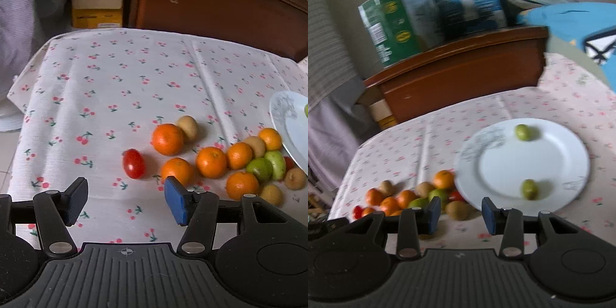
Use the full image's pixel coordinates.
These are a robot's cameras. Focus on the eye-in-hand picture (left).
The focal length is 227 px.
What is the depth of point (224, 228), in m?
0.184
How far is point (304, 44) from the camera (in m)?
0.404
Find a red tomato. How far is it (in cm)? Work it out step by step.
Pixel: (133, 163)
Endpoints: (134, 149), (134, 179)
Apparent size = 179 − 149 = 30 px
True size ≈ 2.9 cm
Depth = focal length × true size ÷ apparent size = 227 × 2.9 ÷ 30 = 21.9 cm
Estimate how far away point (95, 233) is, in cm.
17.3
